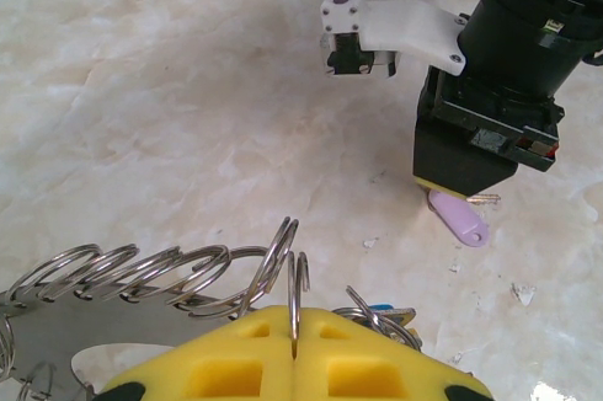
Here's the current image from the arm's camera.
Input: How far am I from the lilac key, measured at the fingertips?
Output: 10.0 inches.
